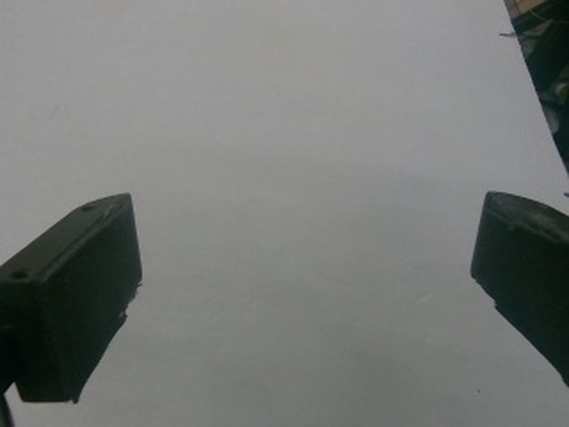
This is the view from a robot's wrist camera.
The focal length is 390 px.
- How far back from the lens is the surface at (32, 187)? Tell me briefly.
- Around 16.0 cm.
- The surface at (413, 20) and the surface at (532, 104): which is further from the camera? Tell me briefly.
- The surface at (413, 20).
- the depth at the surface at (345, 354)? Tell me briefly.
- Looks like 13.2 cm.
